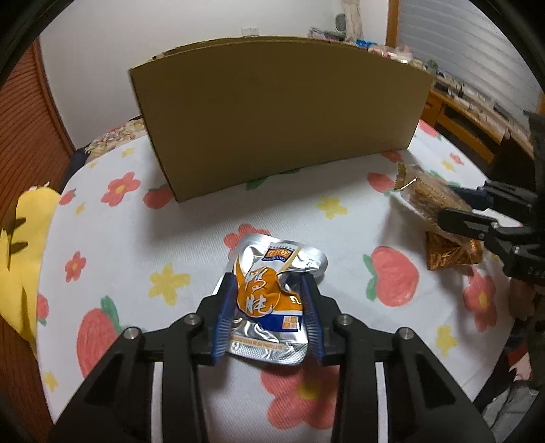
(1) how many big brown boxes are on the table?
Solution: there is one big brown box on the table.
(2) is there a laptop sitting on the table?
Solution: no, there's no laptop on the table.
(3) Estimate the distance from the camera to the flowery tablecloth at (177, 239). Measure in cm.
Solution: roughly 15.3 centimeters
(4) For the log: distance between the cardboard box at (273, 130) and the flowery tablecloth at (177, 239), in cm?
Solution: roughly 11.4 centimeters
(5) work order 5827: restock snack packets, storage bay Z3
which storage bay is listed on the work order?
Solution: the storage bay listed is Z3.
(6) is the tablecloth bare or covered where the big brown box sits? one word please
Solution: covered
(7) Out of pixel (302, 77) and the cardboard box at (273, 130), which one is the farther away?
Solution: the cardboard box at (273, 130)
